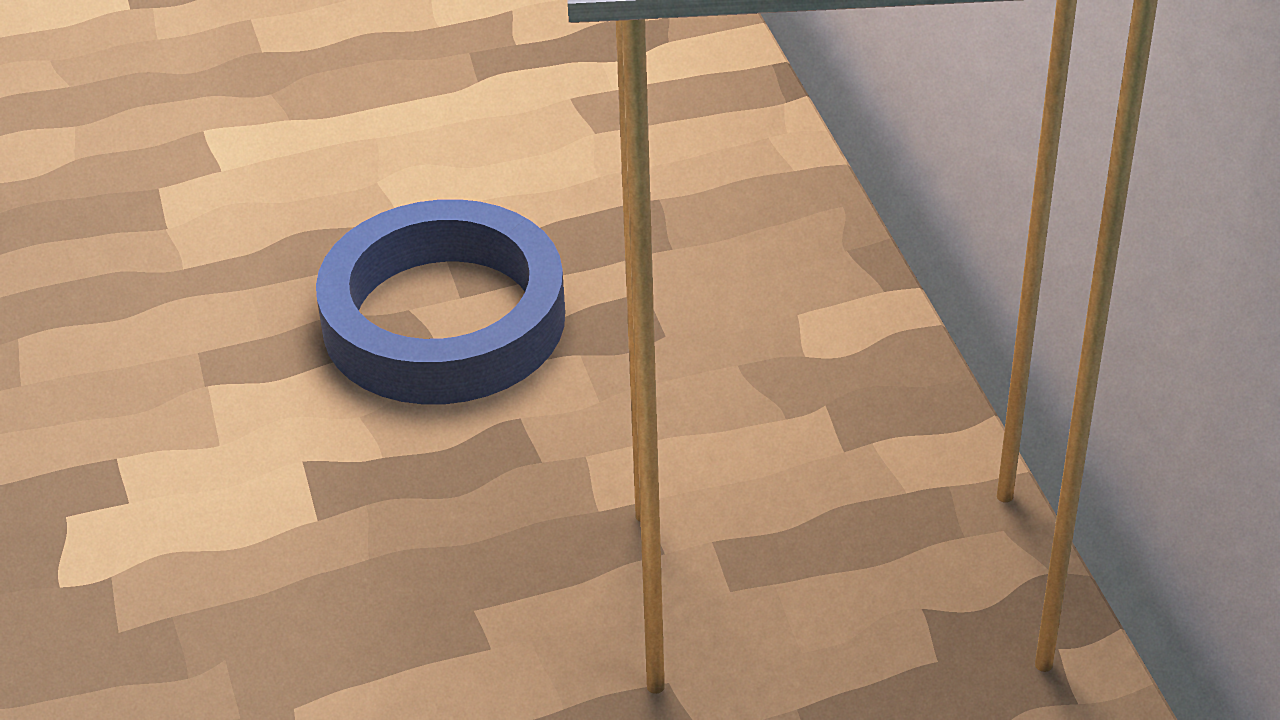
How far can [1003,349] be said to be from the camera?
3.169 feet

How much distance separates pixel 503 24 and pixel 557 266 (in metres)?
0.216

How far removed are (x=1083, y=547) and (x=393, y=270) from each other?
0.318 metres

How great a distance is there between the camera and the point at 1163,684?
87.4 centimetres

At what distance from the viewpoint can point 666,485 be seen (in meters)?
0.892

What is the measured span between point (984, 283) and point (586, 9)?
16.02 inches

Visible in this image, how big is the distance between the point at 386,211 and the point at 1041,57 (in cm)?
29.6

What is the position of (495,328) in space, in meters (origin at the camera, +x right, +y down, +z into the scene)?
(-0.059, -0.013, 0.926)

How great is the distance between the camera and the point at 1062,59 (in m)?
0.735

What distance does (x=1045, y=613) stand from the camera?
31.47 inches

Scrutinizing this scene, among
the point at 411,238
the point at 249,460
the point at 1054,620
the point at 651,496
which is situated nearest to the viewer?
the point at 651,496

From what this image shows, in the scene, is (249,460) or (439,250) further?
(439,250)

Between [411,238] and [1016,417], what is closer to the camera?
[1016,417]

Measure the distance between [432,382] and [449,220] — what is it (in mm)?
90

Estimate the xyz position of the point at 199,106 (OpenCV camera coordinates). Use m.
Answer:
(-0.211, -0.122, 1.081)

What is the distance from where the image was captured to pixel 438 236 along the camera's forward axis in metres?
0.984

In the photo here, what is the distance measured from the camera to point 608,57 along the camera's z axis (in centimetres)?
110.2

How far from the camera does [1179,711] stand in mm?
865

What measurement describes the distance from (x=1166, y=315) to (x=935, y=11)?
0.215 metres

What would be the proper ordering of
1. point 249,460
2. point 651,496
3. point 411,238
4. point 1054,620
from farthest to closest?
1. point 411,238
2. point 249,460
3. point 1054,620
4. point 651,496

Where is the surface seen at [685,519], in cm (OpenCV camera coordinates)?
(1.8, 6.2, 87.9)

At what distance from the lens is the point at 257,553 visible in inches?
34.31
